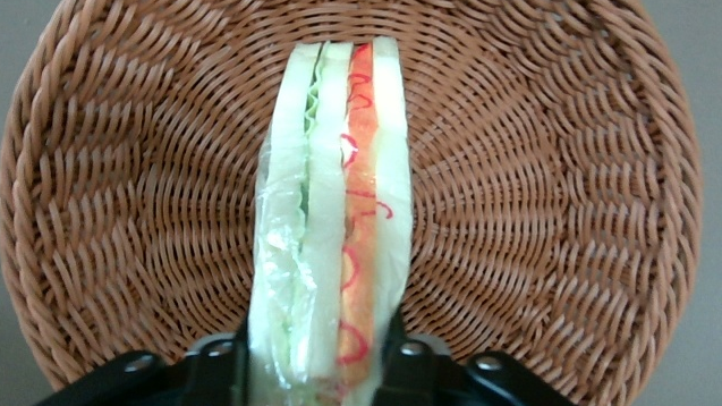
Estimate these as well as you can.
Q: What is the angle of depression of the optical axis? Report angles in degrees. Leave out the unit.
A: 78
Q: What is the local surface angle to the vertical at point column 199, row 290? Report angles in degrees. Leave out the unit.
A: 83
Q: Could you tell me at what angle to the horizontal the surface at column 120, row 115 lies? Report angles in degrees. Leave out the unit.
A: 58
